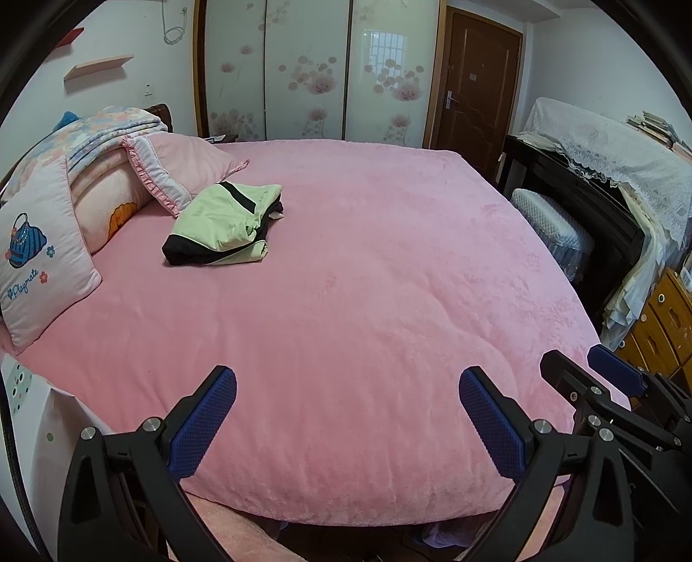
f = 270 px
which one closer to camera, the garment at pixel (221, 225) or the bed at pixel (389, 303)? bed
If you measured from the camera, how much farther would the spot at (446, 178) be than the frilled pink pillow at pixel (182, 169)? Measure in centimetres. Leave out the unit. 27.2
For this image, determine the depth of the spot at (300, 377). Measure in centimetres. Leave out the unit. 38.3
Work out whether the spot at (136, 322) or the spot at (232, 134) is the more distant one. spot at (232, 134)
